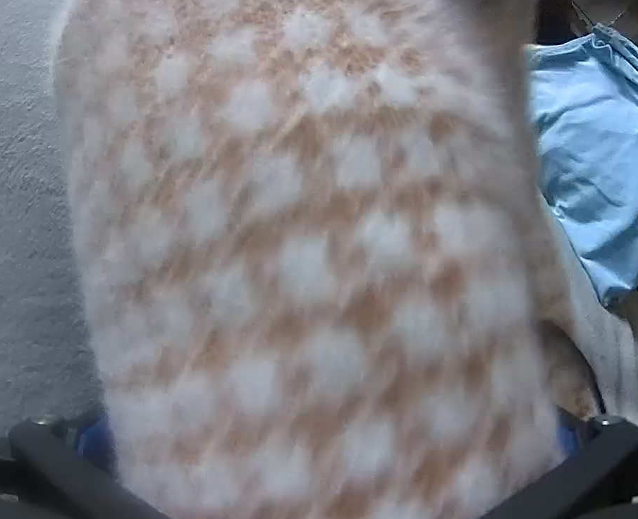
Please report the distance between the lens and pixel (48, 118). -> ~0.193 m
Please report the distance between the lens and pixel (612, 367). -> ~0.454 m
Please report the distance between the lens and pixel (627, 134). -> ~0.552 m
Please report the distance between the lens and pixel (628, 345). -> ~0.514 m
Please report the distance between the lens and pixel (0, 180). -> ~0.166 m
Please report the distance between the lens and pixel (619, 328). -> ~0.523 m
